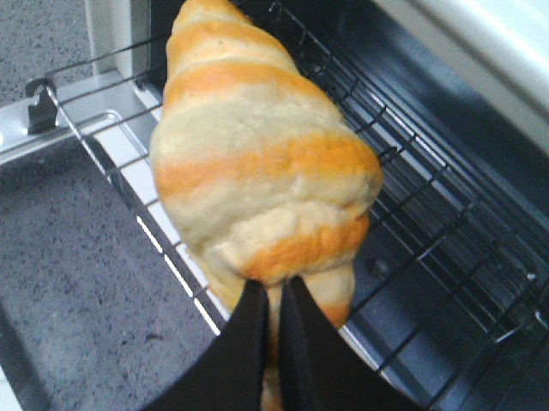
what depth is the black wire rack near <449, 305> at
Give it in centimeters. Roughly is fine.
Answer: Approximately 25 cm.
